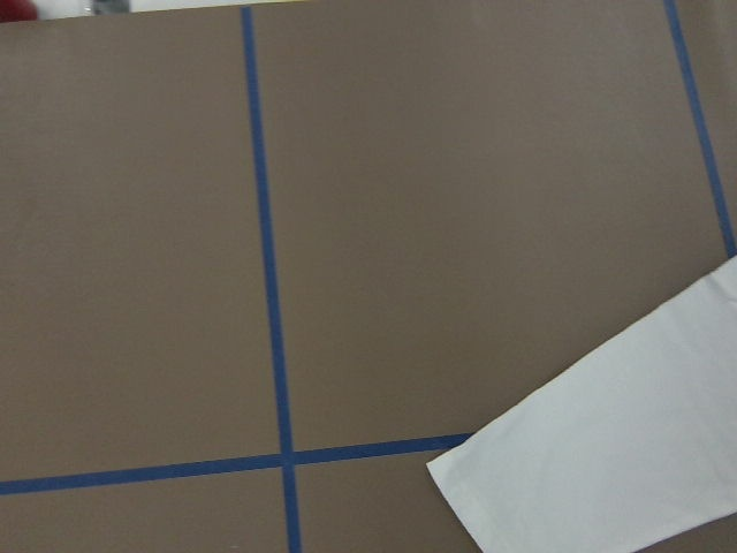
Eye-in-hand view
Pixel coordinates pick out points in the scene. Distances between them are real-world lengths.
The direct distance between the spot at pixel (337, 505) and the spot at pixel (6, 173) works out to 392 millimeters.
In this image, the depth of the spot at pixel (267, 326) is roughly 441 millimeters.
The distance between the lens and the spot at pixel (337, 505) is 419 millimeters.
